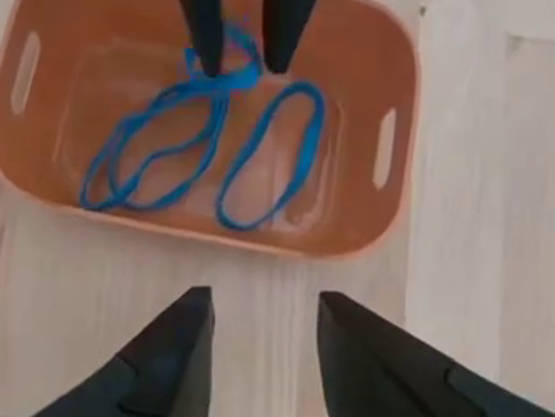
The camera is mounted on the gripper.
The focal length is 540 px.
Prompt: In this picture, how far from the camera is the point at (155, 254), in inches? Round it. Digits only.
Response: 9

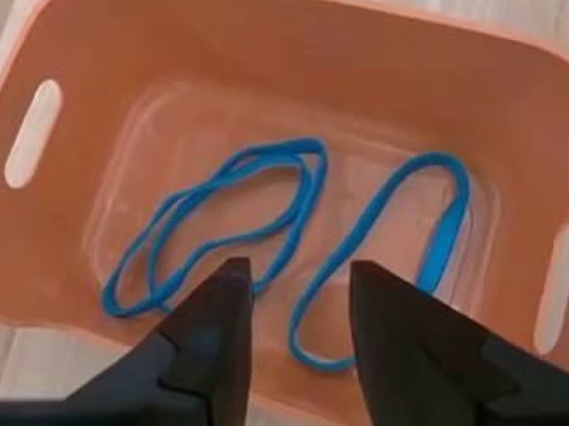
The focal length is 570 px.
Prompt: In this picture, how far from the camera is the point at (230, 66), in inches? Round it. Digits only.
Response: 7

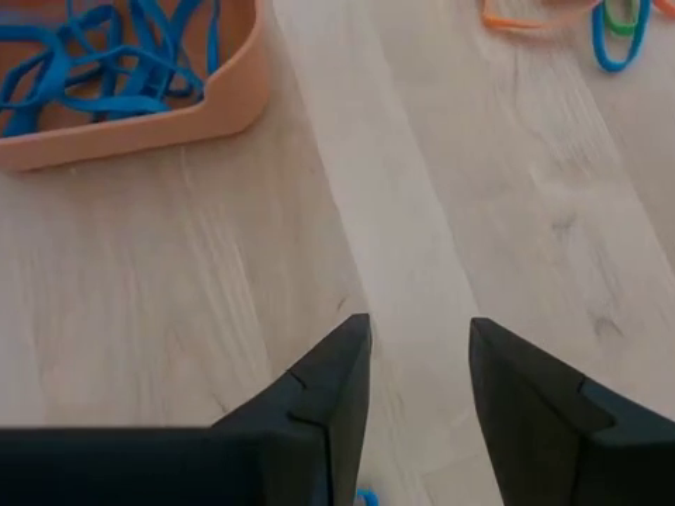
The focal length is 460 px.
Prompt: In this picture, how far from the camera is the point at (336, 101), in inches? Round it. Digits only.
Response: 9

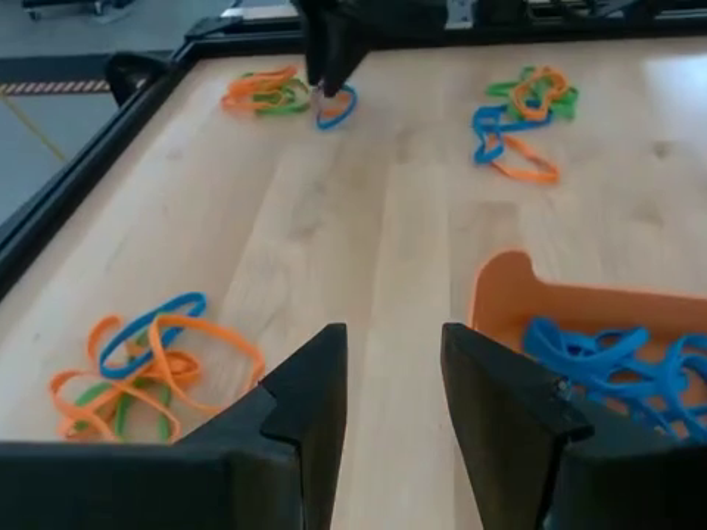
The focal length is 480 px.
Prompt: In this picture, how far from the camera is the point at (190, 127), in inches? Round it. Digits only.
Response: 18

